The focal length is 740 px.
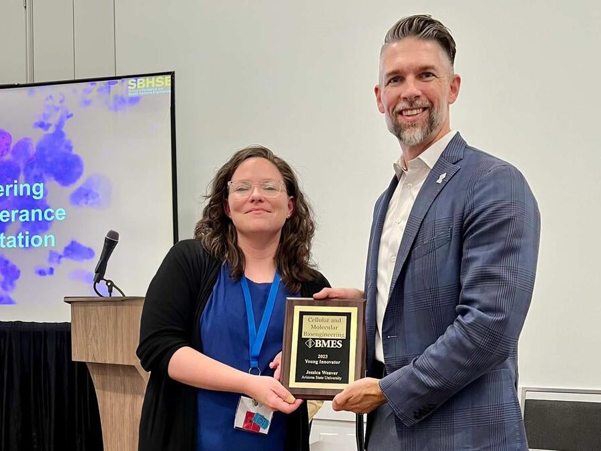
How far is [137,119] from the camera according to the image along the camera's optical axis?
15.0 ft

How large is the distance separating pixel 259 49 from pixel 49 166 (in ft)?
4.98

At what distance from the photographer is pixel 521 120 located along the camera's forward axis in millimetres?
4142

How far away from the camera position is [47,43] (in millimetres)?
5323

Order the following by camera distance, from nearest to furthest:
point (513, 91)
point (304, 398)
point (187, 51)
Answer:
point (304, 398) < point (513, 91) < point (187, 51)

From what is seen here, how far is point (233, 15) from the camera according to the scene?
190 inches

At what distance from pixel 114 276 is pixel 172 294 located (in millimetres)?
2601

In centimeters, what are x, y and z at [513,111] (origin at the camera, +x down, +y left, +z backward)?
(-64, -120, -416)

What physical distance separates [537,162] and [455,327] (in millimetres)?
2749

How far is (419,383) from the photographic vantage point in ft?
5.27

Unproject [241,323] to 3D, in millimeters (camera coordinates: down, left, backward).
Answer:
(280, 168, -2129)

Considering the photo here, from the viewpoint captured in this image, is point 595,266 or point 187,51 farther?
point 187,51

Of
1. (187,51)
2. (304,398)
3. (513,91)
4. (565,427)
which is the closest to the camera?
(304,398)

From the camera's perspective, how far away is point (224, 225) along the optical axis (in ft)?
7.55

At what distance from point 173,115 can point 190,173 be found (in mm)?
522

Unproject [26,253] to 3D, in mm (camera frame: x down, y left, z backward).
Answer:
(179, 1744, -4790)

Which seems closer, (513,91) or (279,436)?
(279,436)

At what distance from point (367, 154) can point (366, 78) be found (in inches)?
18.3

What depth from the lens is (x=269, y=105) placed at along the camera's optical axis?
186 inches

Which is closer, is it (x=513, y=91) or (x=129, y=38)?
(x=513, y=91)

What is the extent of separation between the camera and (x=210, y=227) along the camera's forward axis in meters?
2.30

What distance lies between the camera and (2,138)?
191 inches

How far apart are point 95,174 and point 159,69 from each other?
87 centimetres
